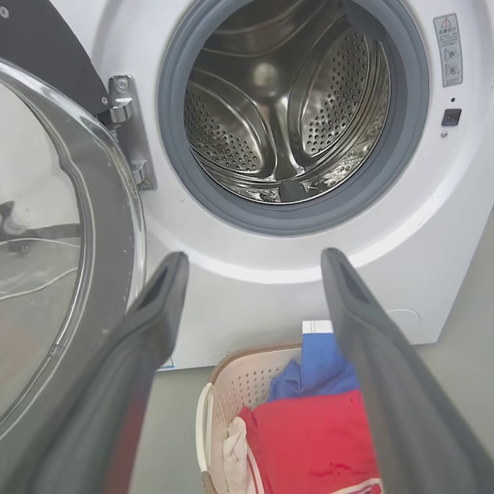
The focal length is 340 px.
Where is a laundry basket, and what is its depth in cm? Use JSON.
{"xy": [237, 390], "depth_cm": 55.6}
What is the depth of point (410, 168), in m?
0.479
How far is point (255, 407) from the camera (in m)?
0.560
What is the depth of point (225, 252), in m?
0.525
